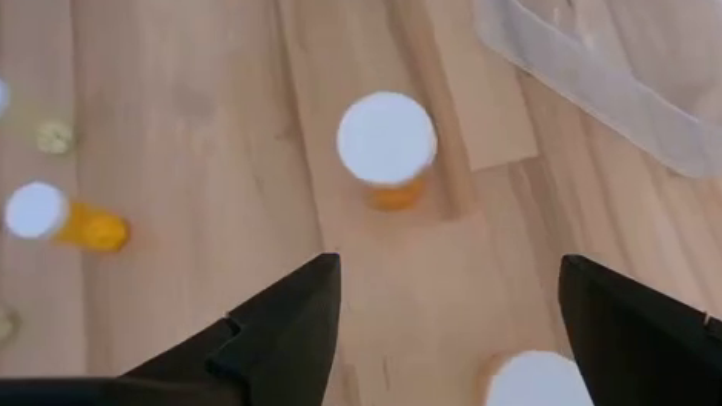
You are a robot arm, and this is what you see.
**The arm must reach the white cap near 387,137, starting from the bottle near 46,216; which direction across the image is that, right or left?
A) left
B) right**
B) right

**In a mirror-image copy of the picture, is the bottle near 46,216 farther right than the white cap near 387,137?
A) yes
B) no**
A) yes

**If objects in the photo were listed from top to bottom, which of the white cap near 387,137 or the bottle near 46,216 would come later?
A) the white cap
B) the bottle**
B) the bottle

